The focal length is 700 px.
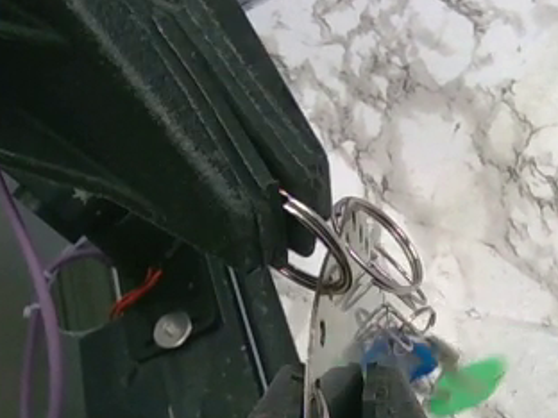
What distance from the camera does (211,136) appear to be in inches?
3.53

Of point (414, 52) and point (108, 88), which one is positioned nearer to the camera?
point (108, 88)

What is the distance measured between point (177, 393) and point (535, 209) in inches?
10.57

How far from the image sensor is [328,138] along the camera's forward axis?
1.840 ft

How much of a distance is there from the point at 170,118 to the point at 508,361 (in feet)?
1.148

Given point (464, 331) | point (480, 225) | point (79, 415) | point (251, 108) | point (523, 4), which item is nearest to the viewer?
point (251, 108)

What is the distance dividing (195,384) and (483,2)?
14.86 inches

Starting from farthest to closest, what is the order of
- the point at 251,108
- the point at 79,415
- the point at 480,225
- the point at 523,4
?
the point at 523,4, the point at 79,415, the point at 480,225, the point at 251,108

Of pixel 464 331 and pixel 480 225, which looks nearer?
pixel 464 331

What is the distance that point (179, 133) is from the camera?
0.089 metres

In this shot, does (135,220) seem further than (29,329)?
No

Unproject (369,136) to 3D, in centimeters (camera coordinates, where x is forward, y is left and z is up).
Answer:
(54.3, -7.0, 5.5)

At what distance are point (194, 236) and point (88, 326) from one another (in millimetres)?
480

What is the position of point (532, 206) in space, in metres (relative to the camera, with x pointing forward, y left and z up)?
(0.444, -0.165, 0.002)

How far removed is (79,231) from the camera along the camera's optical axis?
18.97 inches

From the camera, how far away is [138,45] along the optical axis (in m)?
0.089

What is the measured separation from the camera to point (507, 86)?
514 mm

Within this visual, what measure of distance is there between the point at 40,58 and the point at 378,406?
0.071m

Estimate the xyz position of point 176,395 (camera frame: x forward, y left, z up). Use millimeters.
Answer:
(477, 69, -127)

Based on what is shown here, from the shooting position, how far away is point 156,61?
0.089 m

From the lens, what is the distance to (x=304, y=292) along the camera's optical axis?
48.2 cm

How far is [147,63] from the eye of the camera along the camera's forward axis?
0.291 ft

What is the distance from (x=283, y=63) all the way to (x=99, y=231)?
0.230m
